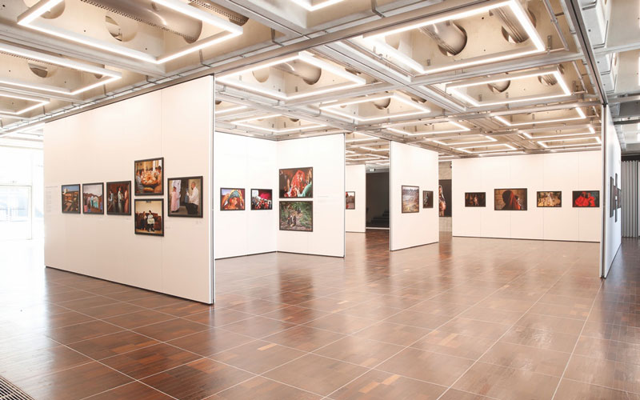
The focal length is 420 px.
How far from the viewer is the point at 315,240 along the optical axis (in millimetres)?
17875

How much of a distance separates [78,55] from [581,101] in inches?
507

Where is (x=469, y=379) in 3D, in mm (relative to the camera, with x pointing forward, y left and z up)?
(5293, -1871, -2253)

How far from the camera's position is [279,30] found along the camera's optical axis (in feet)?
23.6

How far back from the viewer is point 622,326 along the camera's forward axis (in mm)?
7648

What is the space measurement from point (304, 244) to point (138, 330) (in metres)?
11.1

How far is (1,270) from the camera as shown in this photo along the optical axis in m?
14.0

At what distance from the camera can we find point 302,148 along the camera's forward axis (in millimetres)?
18172

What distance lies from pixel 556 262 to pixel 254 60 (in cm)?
1331

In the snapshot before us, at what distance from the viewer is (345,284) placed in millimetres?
11516

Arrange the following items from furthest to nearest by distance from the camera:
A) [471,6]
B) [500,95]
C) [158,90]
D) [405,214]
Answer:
[405,214] > [500,95] > [158,90] > [471,6]

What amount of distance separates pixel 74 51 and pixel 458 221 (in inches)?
955

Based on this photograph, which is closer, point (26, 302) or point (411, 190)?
point (26, 302)

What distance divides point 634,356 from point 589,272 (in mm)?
8356

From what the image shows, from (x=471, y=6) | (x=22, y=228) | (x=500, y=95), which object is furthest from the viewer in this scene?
(x=22, y=228)

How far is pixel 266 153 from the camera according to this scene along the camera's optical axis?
728 inches

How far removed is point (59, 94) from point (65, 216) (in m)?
4.21

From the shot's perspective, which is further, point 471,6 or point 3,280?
point 3,280

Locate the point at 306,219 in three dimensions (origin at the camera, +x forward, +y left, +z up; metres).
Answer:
(18.11, 0.60, -0.84)

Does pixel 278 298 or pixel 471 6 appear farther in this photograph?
pixel 278 298

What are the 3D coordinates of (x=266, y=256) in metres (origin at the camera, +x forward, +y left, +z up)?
(17.53, 2.24, -2.34)

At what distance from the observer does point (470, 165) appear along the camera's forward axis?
2717 cm

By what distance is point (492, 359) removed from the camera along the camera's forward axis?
5980mm
